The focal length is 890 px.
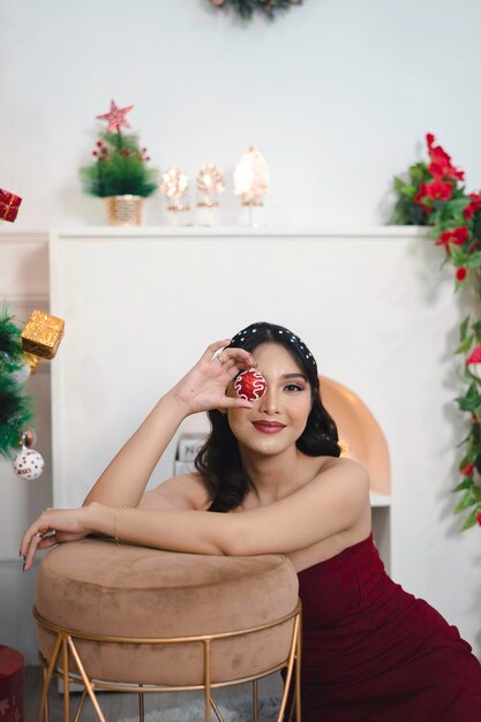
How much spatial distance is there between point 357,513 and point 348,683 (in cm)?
32

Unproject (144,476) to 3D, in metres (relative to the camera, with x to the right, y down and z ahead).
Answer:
(-0.18, 0.22, 1.66)

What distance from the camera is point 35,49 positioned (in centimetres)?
300

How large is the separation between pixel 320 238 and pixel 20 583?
156 cm

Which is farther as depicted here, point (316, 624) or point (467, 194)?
point (467, 194)

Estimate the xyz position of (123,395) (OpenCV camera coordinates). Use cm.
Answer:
(-36, 11, 275)

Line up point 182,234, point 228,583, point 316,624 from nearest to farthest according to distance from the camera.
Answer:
point 228,583 → point 316,624 → point 182,234

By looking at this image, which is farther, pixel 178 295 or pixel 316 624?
pixel 178 295

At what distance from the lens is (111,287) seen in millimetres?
2727

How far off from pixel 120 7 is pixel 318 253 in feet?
3.66

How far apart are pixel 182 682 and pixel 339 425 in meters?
1.84

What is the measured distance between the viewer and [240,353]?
1.72 meters

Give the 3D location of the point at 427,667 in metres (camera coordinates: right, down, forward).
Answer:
(0.35, 0.57, 1.65)

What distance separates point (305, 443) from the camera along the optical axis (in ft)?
6.24

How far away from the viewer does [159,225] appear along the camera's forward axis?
3.07 m

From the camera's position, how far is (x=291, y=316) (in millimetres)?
2785

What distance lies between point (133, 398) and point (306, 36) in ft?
4.64

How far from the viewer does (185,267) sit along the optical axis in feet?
9.02

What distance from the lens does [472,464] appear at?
9.32 ft

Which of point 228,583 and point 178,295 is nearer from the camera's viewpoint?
point 228,583

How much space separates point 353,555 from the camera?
1755 millimetres

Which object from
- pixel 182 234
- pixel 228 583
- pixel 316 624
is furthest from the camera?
pixel 182 234

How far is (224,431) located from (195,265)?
92 centimetres
